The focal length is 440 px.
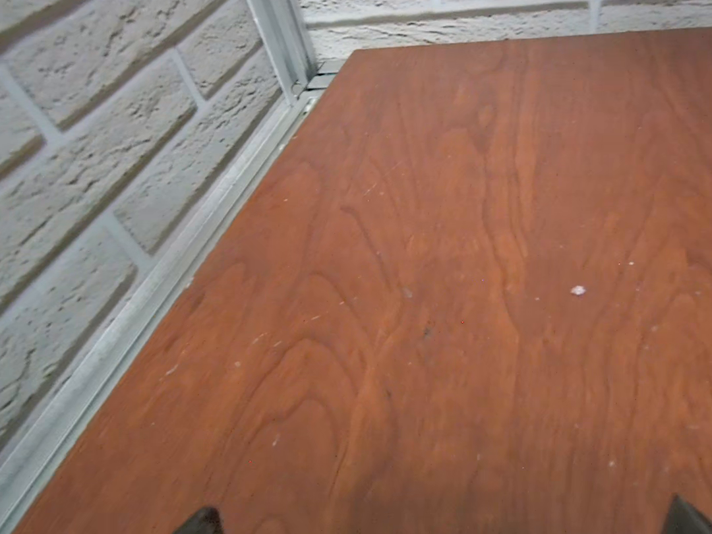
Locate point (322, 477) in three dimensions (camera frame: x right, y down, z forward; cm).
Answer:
(-1.1, 7.6, 17.8)

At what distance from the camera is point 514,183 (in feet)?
0.834

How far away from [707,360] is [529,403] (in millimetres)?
74

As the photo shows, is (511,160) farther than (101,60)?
No

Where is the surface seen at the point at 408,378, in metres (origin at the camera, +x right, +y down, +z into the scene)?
(0.025, 0.046, 0.194)

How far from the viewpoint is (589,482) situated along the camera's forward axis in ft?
0.464

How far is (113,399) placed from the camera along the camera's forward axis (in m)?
0.246

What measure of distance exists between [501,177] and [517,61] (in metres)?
0.145

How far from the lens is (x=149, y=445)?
218 mm

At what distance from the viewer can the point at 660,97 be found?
267 mm

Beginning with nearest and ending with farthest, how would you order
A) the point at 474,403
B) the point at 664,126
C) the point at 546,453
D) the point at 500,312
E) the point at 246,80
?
the point at 546,453
the point at 474,403
the point at 500,312
the point at 664,126
the point at 246,80

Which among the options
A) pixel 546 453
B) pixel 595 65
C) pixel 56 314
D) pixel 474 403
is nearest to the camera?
pixel 546 453

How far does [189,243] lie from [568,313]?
27.2cm

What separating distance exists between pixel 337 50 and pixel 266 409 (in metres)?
0.381

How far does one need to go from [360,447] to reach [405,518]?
0.032 meters

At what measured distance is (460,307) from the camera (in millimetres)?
209

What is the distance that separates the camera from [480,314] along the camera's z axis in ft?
0.662

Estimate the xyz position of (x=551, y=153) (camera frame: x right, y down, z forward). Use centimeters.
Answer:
(12.5, -6.7, 26.2)

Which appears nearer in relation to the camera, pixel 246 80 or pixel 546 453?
pixel 546 453

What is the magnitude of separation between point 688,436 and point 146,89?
352mm

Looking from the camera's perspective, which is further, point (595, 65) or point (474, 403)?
point (595, 65)

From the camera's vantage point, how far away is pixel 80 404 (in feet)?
0.939

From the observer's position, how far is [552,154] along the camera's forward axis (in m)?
0.262
